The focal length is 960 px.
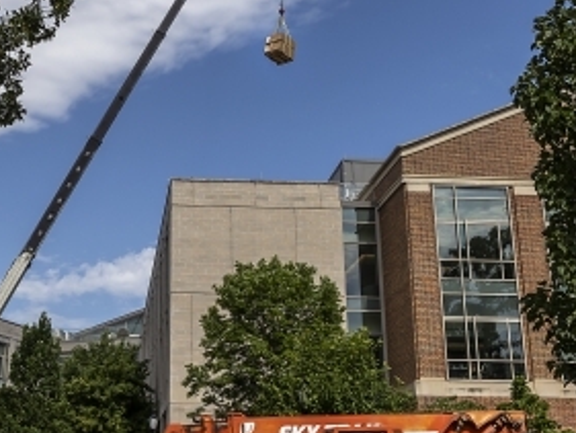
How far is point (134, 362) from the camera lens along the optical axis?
4672 centimetres

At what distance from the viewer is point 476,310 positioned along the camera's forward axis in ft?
136

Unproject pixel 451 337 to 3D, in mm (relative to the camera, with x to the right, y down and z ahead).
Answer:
(6656, 4978, 40921)

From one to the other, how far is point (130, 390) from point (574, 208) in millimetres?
36925

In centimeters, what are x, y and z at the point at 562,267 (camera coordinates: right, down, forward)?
(283, 53, 1049)

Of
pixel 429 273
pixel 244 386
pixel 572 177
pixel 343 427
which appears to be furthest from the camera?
pixel 429 273

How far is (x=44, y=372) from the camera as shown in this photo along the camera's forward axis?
49.9 m

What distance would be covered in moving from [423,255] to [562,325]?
101 feet

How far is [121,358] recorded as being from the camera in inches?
1813

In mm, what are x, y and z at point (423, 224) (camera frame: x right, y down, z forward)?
(5607, 341, 41622)

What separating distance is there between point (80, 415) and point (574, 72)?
37295mm

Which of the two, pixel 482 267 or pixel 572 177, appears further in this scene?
pixel 482 267

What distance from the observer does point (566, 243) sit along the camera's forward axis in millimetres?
10604

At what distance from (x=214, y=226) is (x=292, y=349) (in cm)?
1414

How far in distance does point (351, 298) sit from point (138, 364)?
1081 cm

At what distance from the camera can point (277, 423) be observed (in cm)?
1547

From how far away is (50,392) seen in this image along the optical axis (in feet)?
163

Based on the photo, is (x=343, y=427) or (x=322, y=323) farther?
(x=322, y=323)

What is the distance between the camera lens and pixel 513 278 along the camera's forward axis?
41957 mm

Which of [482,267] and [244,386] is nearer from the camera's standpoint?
[244,386]

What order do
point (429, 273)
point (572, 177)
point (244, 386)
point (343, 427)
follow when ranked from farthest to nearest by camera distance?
point (429, 273) → point (244, 386) → point (343, 427) → point (572, 177)

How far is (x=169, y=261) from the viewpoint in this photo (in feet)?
155

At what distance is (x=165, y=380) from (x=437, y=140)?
707 inches
